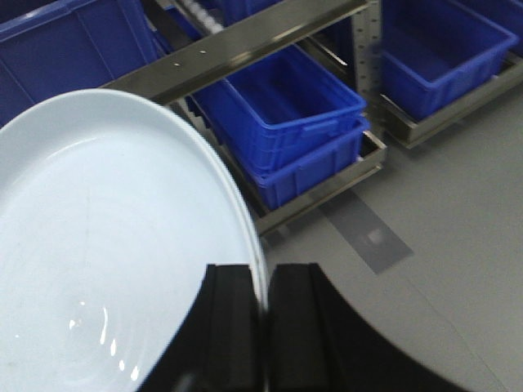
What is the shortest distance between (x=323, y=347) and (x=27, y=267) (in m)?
0.164

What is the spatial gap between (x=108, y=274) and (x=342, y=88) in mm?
1079

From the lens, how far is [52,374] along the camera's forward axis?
172mm

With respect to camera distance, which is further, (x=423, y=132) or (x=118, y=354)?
(x=423, y=132)

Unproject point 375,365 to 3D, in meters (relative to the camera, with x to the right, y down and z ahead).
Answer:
(0.020, 0.032, 0.071)

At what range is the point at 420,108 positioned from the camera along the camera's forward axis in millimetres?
1311

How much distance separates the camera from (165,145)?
0.597 feet

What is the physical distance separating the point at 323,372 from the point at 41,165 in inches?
7.21

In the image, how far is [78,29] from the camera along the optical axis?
63.0 centimetres

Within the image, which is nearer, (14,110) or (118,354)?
(118,354)

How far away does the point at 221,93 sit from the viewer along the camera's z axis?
1.141 m

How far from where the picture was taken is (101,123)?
199 millimetres

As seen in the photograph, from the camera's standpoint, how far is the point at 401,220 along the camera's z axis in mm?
1282

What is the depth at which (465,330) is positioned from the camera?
3.378 ft

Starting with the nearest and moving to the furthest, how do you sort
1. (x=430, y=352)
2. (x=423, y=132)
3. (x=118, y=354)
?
1. (x=118, y=354)
2. (x=430, y=352)
3. (x=423, y=132)

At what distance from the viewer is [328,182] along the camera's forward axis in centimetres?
127.9

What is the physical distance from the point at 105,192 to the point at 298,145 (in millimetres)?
949

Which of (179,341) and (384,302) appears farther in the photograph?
(384,302)

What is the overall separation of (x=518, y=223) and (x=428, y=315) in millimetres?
388

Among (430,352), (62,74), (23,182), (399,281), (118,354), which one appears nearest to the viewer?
(118,354)

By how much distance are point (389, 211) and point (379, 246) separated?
5.41 inches

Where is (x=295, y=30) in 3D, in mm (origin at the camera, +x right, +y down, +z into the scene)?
(80, -343, 915)

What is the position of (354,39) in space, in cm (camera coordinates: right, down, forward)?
(26.7, -40.5, 114.8)
